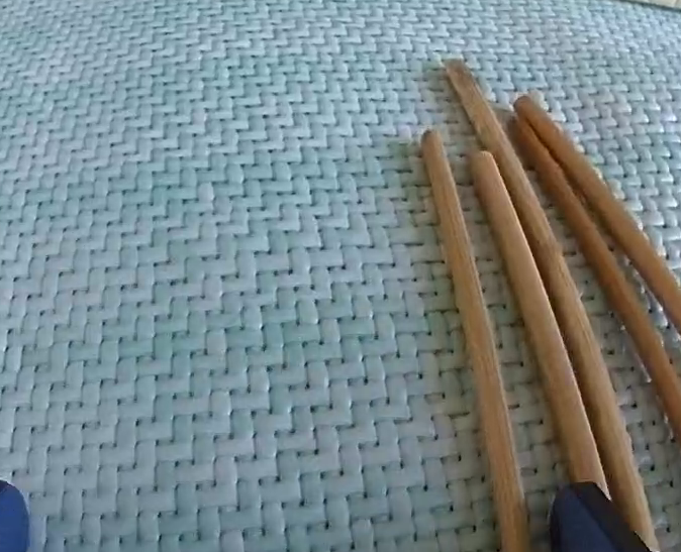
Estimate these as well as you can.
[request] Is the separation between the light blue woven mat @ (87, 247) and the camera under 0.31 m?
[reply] Yes
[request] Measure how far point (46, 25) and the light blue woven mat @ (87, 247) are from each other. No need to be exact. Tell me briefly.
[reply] The distance from point (46, 25) to the light blue woven mat @ (87, 247) is 0.11 m.
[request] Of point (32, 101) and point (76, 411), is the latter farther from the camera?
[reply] No
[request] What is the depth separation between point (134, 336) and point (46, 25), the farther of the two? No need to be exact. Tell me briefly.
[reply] From the viewpoint, point (46, 25) is farther than point (134, 336) by approximately 0.07 m.
